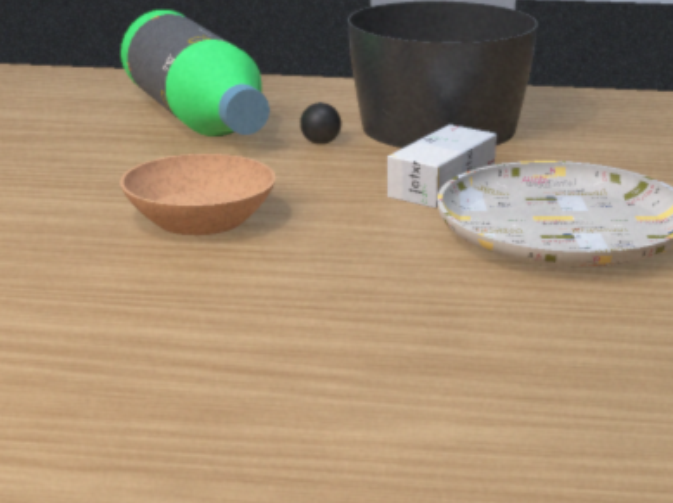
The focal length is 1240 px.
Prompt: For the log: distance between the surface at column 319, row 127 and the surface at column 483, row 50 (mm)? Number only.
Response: 118

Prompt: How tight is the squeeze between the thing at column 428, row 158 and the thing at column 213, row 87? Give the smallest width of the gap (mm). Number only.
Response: 104

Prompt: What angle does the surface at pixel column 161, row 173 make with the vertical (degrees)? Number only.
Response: 31

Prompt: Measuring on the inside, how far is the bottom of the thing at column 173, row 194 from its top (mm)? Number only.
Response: 18

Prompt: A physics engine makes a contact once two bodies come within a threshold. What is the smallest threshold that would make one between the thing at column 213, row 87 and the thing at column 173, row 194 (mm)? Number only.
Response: 57

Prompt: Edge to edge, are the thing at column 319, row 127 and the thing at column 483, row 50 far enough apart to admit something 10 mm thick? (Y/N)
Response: Y

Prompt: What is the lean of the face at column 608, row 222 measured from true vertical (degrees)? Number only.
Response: 90

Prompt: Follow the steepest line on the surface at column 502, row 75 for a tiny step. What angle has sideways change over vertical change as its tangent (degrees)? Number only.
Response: 7

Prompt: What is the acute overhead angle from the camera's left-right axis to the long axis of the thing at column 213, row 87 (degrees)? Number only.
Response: 64

